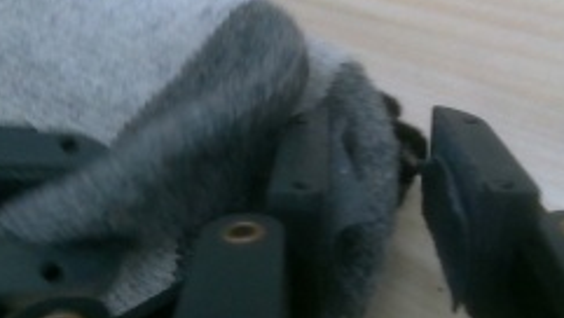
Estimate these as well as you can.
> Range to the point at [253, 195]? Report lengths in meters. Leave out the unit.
0.10
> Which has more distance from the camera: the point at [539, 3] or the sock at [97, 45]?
point at [539, 3]
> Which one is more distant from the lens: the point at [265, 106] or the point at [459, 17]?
point at [459, 17]
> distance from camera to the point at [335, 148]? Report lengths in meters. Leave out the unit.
0.10
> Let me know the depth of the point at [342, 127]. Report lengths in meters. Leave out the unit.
0.11
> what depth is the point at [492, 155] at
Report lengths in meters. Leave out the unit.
0.08
